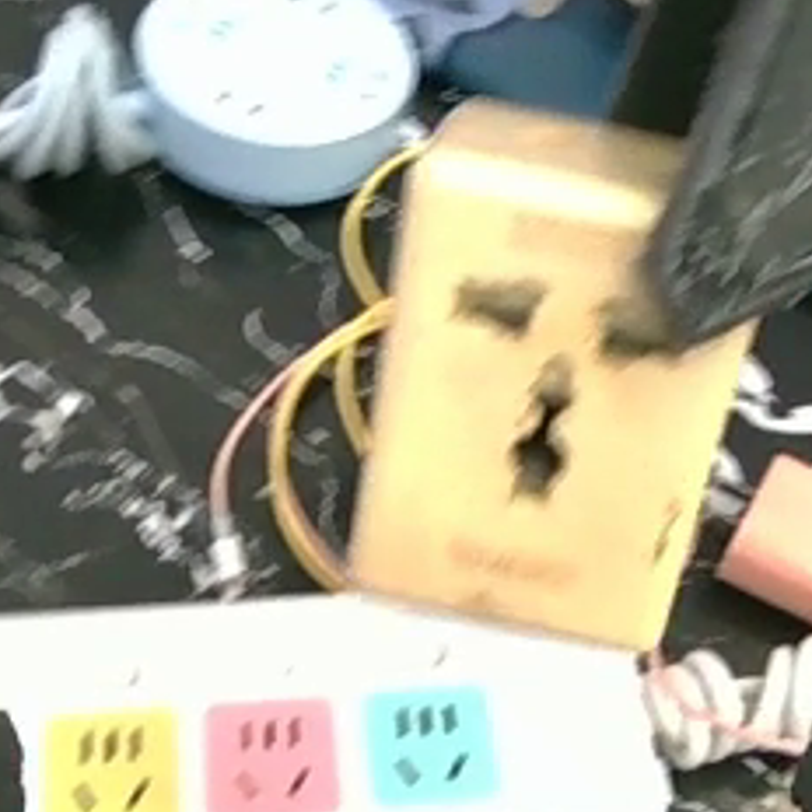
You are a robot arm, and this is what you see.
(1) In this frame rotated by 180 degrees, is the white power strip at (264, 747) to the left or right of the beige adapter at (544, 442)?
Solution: right
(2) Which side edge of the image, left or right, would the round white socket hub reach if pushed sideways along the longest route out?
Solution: right
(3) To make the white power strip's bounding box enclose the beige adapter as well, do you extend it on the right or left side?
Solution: right
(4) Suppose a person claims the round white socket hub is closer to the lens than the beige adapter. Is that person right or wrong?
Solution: wrong
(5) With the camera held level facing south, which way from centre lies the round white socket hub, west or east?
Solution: east
